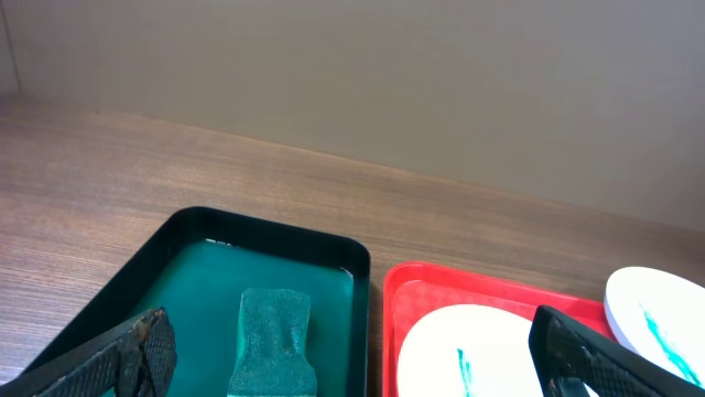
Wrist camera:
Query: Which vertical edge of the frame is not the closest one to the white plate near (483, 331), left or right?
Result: left
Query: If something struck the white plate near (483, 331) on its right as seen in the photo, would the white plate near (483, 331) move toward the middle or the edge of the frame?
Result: the middle
